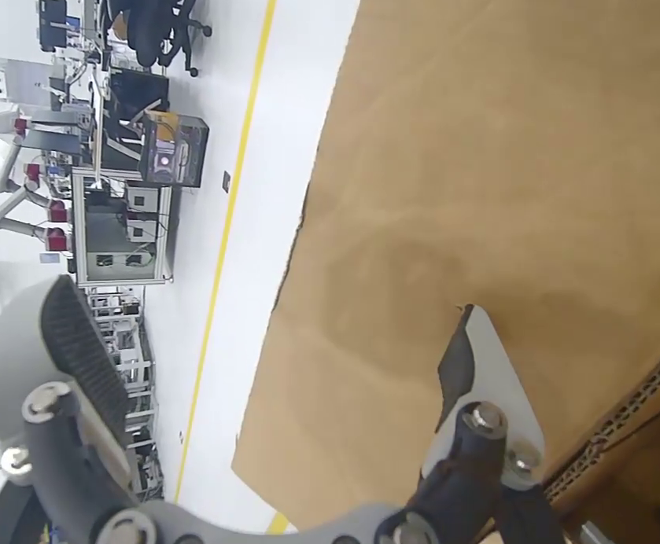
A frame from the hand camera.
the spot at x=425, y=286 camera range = 15 cm
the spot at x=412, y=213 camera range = 15 cm
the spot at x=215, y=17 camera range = 242 cm
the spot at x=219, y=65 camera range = 238 cm
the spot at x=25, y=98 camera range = 485 cm
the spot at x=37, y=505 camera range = 7 cm
